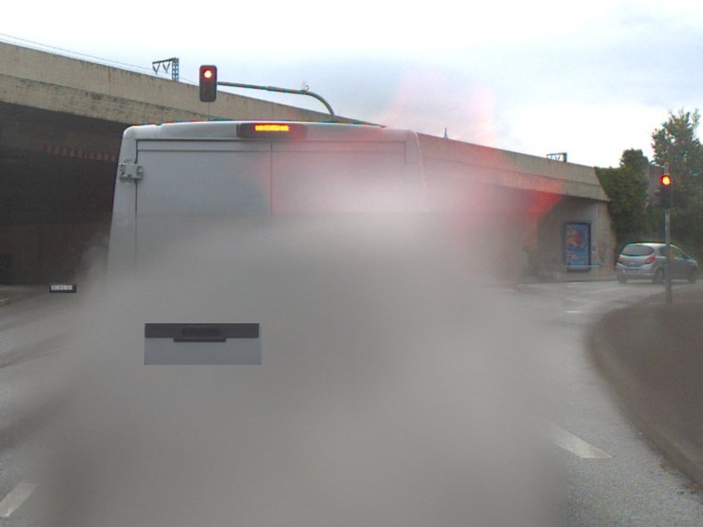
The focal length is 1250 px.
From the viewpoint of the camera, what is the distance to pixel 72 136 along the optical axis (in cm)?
4345

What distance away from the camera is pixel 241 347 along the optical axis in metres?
7.70

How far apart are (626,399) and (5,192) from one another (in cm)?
5186

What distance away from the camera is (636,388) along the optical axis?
40.6 ft

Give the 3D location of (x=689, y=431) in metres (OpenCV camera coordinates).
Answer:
(2.53, 1.20, 9.48)

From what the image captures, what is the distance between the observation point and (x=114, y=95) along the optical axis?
4153cm

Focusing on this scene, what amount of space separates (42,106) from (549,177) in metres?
35.6

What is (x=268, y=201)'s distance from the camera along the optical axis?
7689mm

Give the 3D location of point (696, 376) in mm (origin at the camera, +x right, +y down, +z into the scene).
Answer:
(3602, 1121, 13244)

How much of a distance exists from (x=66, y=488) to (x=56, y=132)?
3670cm

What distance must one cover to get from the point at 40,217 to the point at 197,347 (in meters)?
68.4

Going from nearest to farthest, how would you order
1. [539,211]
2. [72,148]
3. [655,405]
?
[655,405] < [72,148] < [539,211]

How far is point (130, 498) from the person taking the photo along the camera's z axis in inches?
293

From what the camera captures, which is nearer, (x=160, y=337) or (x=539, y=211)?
(x=160, y=337)

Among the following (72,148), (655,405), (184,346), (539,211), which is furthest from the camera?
(539,211)

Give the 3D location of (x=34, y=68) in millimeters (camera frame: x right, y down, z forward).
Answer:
(-10006, -5872, 38823)

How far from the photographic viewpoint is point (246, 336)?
7.69 meters

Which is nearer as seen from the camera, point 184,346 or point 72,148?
point 184,346

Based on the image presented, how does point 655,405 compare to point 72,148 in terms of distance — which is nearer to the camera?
point 655,405

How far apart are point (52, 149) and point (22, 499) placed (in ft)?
121

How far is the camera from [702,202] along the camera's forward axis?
260 ft

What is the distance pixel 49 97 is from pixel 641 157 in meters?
46.4

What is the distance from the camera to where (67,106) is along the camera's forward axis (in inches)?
1572
